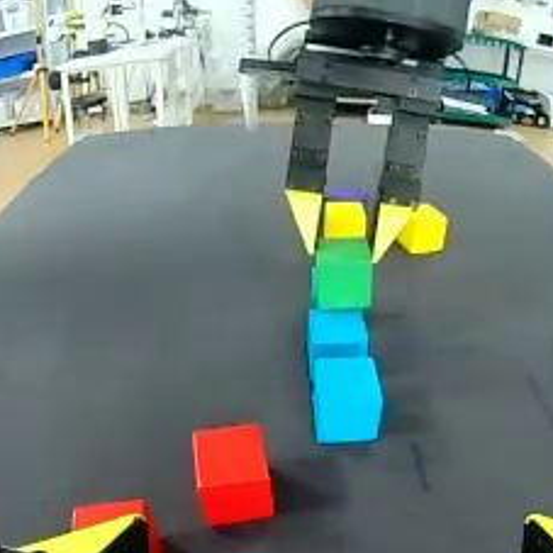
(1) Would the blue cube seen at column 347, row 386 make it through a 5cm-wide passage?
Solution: Yes
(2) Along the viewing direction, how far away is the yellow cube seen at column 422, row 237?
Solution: Roughly 40.4cm
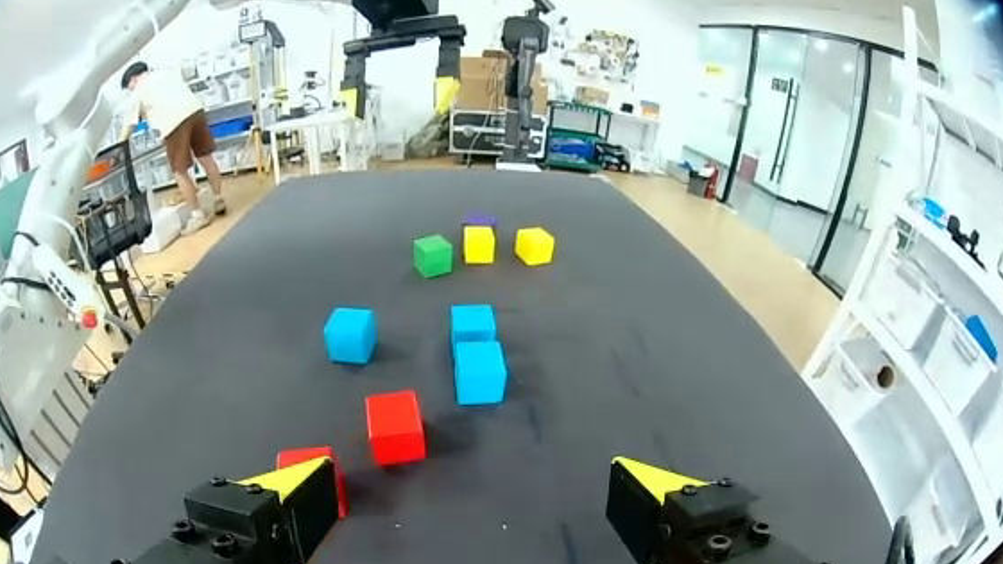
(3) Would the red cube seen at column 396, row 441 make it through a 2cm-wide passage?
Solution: No
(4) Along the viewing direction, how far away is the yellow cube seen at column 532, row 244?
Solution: Roughly 39.5cm
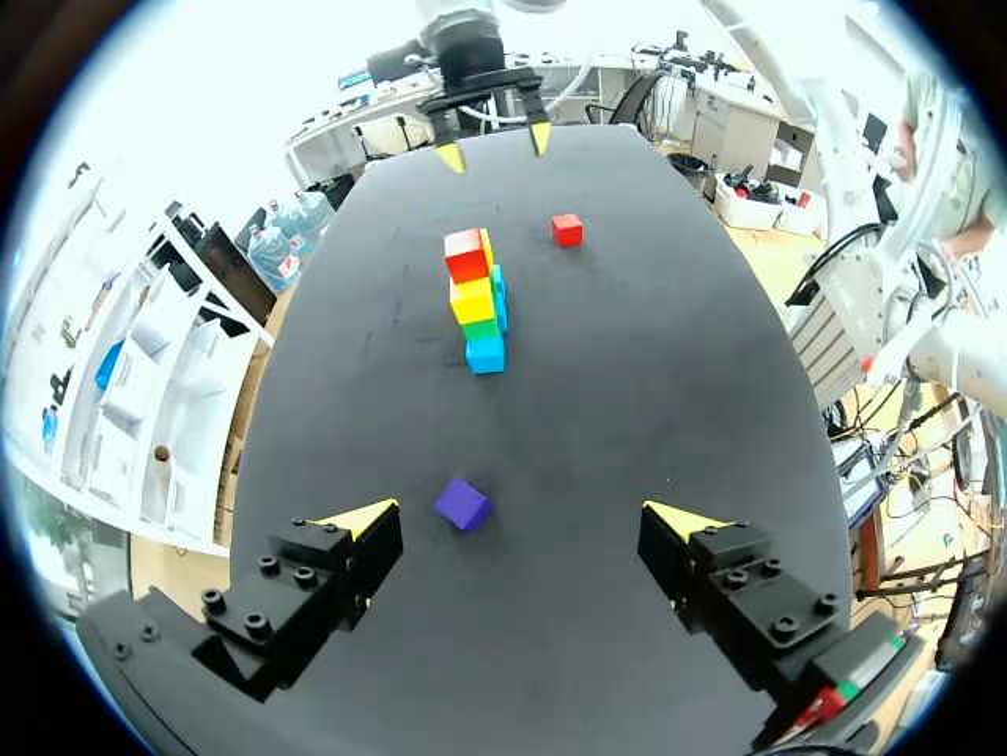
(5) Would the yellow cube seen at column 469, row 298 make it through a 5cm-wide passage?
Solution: Yes
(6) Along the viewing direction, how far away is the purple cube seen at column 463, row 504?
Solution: Roughly 23.5cm
